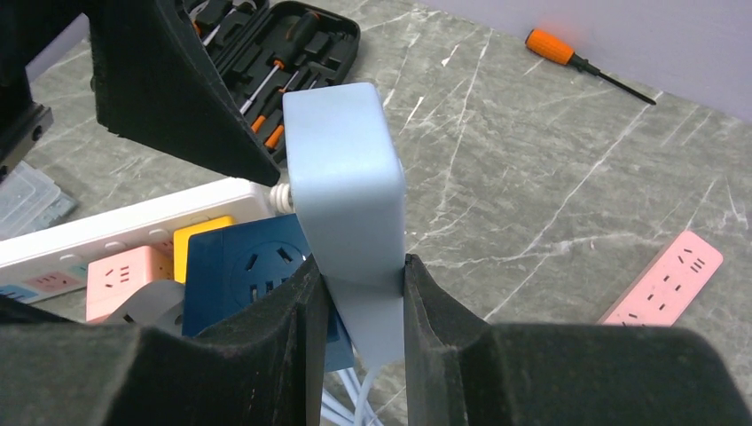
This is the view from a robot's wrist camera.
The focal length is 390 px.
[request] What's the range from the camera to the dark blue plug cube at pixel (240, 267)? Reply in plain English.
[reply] 16 centimetres.
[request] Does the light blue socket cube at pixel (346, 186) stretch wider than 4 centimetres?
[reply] No
